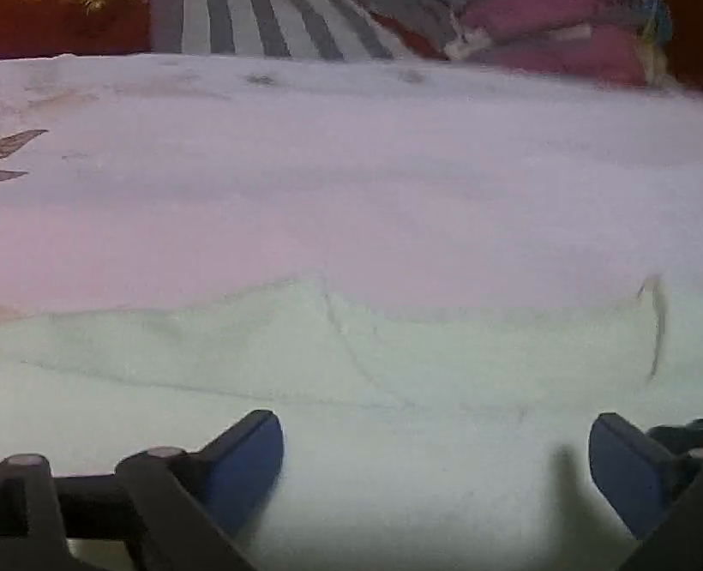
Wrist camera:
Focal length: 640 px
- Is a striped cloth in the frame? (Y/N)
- Y
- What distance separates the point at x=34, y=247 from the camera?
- about 20.7 centimetres
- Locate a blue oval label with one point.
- I can't find the blue oval label in this picture.
